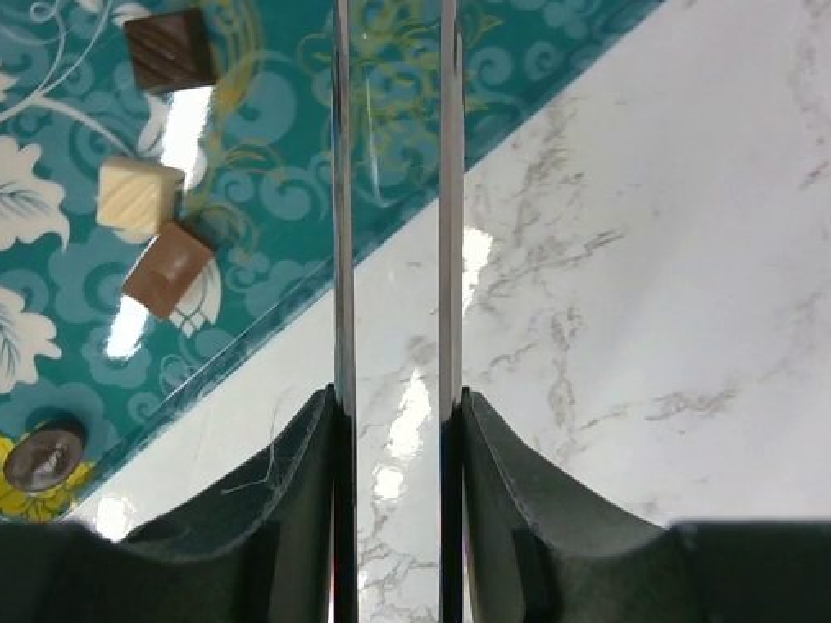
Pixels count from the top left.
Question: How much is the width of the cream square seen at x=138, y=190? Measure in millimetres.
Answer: 26 millimetres

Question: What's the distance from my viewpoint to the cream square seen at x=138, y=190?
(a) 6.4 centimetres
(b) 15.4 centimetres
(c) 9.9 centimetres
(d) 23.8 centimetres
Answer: (d) 23.8 centimetres

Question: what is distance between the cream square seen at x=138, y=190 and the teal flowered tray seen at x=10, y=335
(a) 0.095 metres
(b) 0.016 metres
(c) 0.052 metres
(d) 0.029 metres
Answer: (a) 0.095 metres

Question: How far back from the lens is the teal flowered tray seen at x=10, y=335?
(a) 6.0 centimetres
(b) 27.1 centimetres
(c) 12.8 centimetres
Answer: (b) 27.1 centimetres

